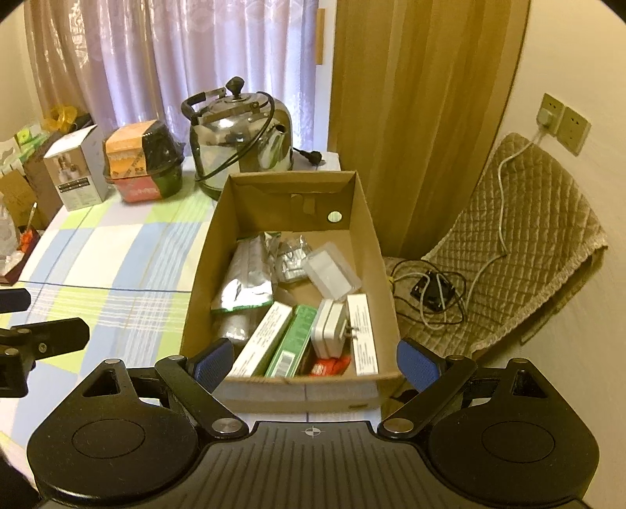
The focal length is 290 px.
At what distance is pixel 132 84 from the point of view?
1.115 m

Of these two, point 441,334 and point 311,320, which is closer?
point 311,320

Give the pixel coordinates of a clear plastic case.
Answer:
[331,270]

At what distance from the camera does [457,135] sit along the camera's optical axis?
2.293 feet

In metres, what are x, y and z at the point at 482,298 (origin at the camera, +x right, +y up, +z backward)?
(0.450, -0.069, -0.678)

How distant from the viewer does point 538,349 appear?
0.545 m

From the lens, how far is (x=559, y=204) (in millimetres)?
431

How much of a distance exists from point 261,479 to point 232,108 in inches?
21.29

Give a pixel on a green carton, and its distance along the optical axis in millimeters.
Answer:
(295, 341), 342 millimeters

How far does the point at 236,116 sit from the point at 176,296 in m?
0.340

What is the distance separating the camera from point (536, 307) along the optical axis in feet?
1.570

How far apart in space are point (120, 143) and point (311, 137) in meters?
1.242

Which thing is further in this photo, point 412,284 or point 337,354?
point 412,284

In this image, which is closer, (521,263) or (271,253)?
(271,253)

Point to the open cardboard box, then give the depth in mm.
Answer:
[204, 274], 338 mm

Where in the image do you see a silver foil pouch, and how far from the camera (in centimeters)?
(243, 282), 37.2 centimeters

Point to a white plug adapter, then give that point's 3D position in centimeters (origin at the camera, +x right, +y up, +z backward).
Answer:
[331,329], at (2.2, -6.8, -34.3)

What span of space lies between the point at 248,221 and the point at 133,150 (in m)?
0.304

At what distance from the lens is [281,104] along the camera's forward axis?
1.751ft

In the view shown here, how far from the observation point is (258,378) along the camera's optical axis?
0.239 metres

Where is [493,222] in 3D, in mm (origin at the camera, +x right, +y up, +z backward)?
(477, 131, -657)

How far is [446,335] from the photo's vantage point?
769 millimetres

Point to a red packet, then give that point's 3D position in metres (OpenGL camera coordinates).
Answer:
[329, 366], at (0.021, -0.121, -0.362)
